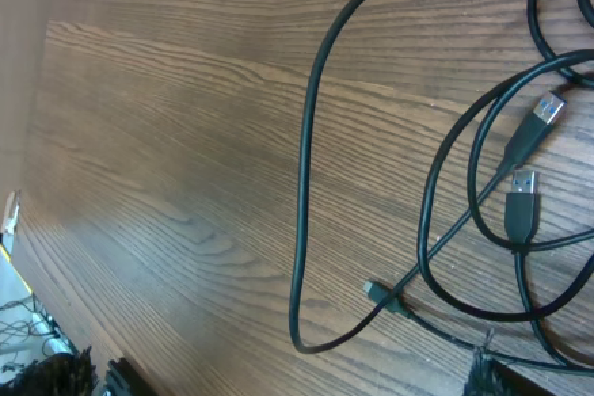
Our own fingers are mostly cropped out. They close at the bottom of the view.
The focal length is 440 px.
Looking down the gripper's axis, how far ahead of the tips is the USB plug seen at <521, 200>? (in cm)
15.8

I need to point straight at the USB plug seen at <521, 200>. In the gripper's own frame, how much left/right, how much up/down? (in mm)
right by 135 / down by 23

